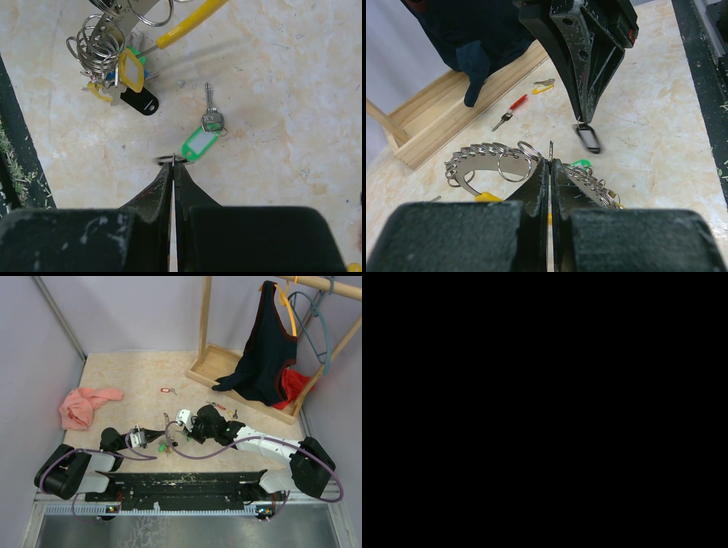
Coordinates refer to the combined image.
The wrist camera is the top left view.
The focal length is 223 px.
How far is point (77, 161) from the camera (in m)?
0.23
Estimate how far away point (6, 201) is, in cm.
22.1
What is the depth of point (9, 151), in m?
0.24
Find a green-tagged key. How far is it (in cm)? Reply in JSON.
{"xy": [199, 144], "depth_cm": 23.6}
